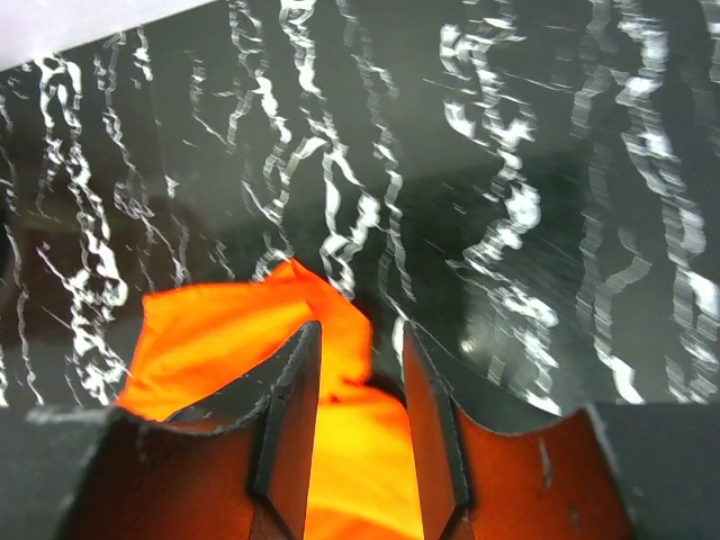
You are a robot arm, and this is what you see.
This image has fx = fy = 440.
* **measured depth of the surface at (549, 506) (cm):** 4.1
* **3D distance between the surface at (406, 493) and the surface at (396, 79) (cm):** 28.6
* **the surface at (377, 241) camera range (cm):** 31.8
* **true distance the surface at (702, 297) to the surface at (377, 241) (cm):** 21.5
